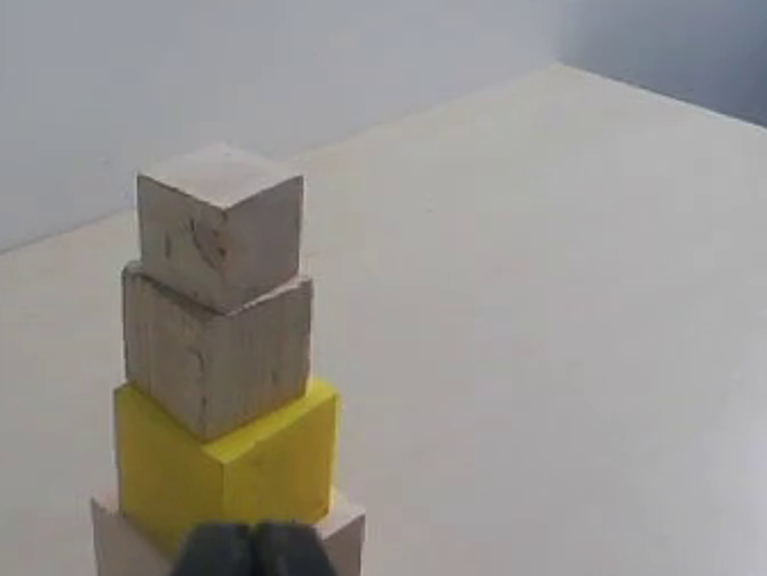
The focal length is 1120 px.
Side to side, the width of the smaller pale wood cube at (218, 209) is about 54 mm.
